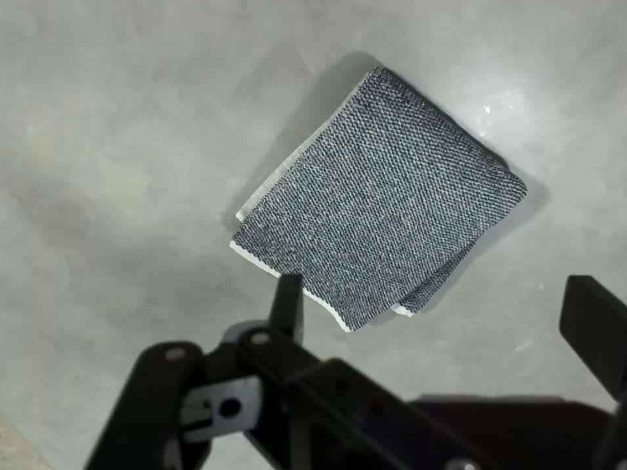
Of the point at (94,136) and the point at (398,403), the lower depth value goes to the point at (398,403).
Of the point at (538,192) and the point at (311,442), the lower depth value goes to the point at (311,442).
Of the point at (238,35) and the point at (202,365), the lower depth value goes to the point at (202,365).
Seen from the camera, the point at (182,26) lies at a depth of 0.391 m.
